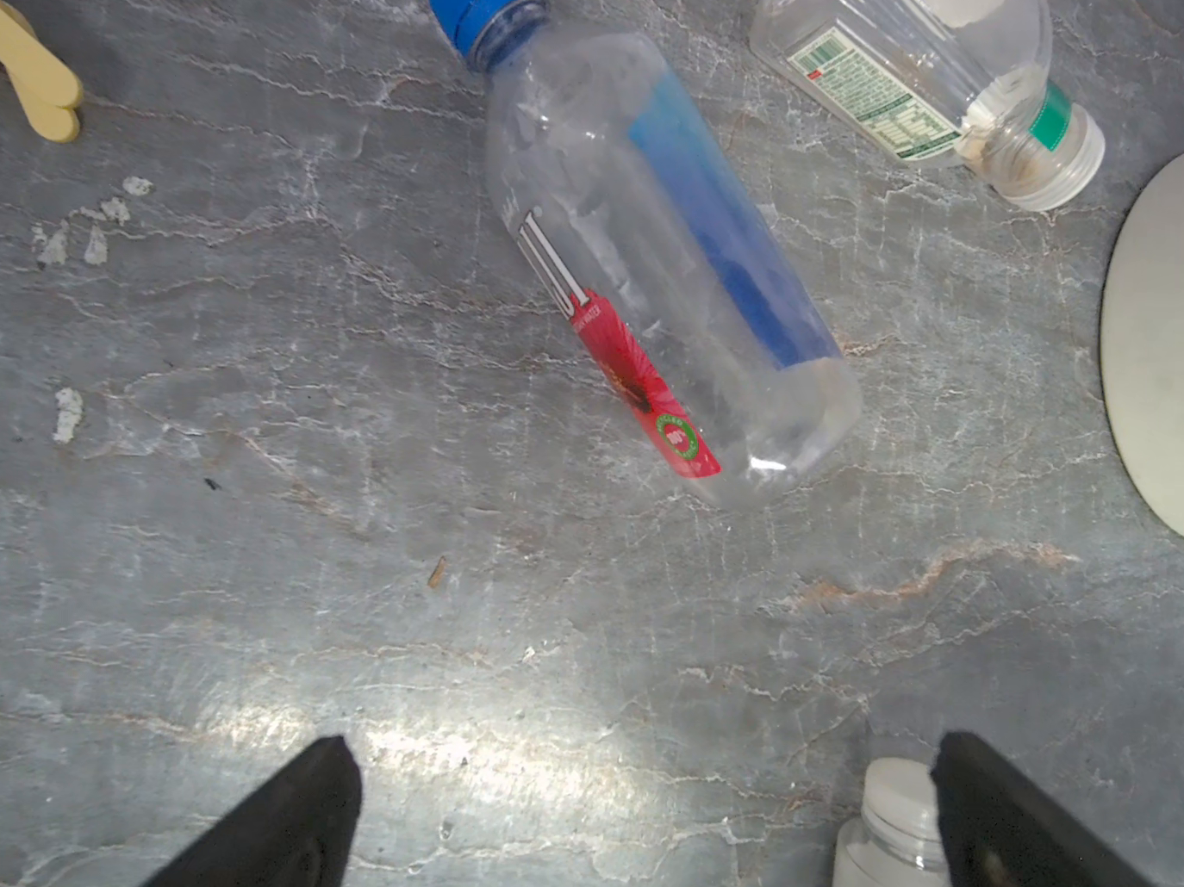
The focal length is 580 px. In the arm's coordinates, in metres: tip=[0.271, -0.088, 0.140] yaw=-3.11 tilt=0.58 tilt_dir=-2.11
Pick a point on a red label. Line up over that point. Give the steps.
Red label: at (597, 323)
Going straight down, the gripper lands at: (509, 593)
Offset right in the image ~ 0.020 m
Offset up in the image ~ 0.085 m
Image right, in the arm's axes = (cos(yaw), sin(yaw)) = (cos(-3.11), sin(-3.11)) = (-1.000, -0.032)
Image up, in the arm's axes = (-sin(yaw), cos(yaw)) = (0.032, -1.000)
Move = offset right * image right + offset up * image up = 0.020 * (-1.000, -0.032) + 0.085 * (0.032, -1.000) = (-0.017, -0.086) m
Goal = tip + move = (0.271, -0.088) + (-0.017, -0.086) = (0.254, -0.174) m
Distance to move = sqrt((-0.017)**2 + (-0.086)**2) = 0.088 m
Lined up already (within 0.02 m)? 0.088 >= 0.02, so no
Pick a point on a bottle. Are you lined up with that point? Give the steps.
Bottle: at (632, 219)
Going straight down, the gripper lands at: (509, 593)
Offset right in the image ~ 0.026 m
Offset up in the image ~ 0.111 m
Image right, in the arm's axes = (cos(yaw), sin(yaw)) = (cos(-3.11), sin(-3.11)) = (-1.000, -0.032)
Image up, in the arm's axes = (-sin(yaw), cos(yaw)) = (0.032, -1.000)
Move = offset right * image right + offset up * image up = 0.026 * (-1.000, -0.032) + 0.111 * (0.032, -1.000) = (-0.022, -0.112) m
Goal = tip + move = (0.271, -0.088) + (-0.022, -0.112) = (0.249, -0.200) m
Distance to move = sqrt((-0.022)**2 + (-0.112)**2) = 0.114 m
Lined up (within 0.02 m)? 0.114 >= 0.02, so no
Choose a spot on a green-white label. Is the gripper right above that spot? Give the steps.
Green-white label: at (844, 71)
Going straight down, the gripper lands at: (509, 593)
Offset right in the image ~ 0.118 m
Offset up in the image ~ 0.182 m
Image right, in the arm's axes = (cos(yaw), sin(yaw)) = (cos(-3.11), sin(-3.11)) = (-1.000, -0.032)
Image up, in the arm's axes = (-sin(yaw), cos(yaw)) = (0.032, -1.000)
Move = offset right * image right + offset up * image up = 0.118 * (-1.000, -0.032) + 0.182 * (0.032, -1.000) = (-0.112, -0.186) m
Goal = tip + move = (0.271, -0.088) + (-0.112, -0.186) = (0.159, -0.274) m
Distance to move = sqrt((-0.112)**2 + (-0.186)**2) = 0.217 m
Lined up (within 0.02 m)? 0.217 >= 0.02, so no
